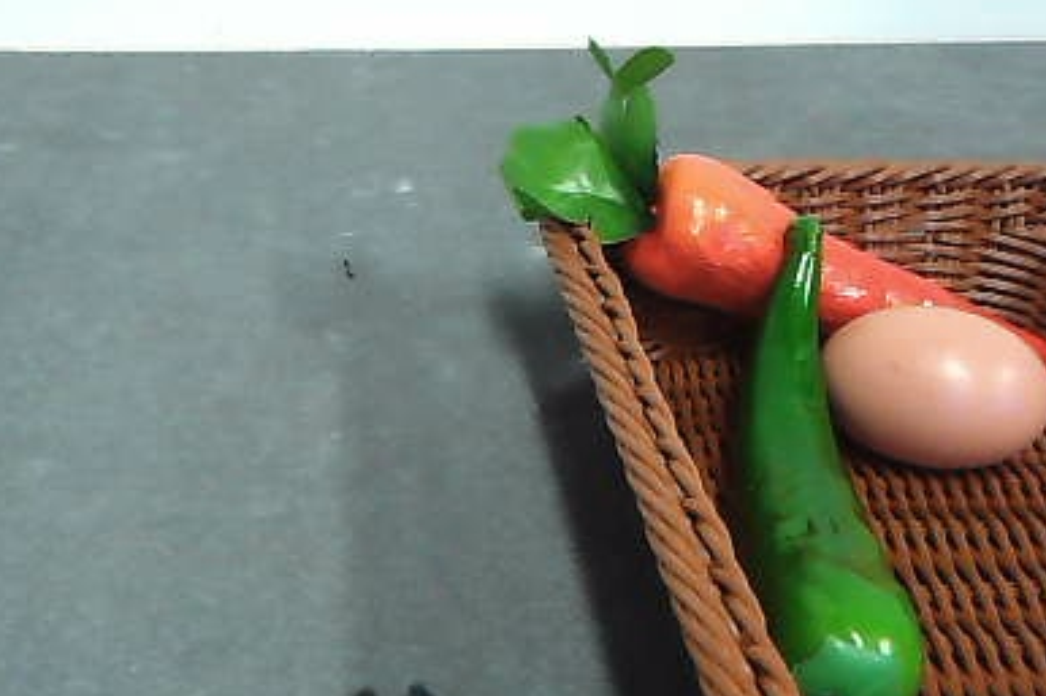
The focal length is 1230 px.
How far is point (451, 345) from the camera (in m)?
0.43
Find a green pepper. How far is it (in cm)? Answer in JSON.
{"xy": [841, 613], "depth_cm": 24.9}
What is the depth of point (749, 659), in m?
0.21
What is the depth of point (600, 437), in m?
0.38
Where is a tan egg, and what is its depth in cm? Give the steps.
Position in the image: (936, 385)
Endpoints: (938, 307), (938, 467)
Size in pixels = 467 - 307 = 160 px
Actual size ~ 4.4 cm
Depth = focal length * actual size / size in pixels = 1230 * 4.4 / 160 = 33.8 cm
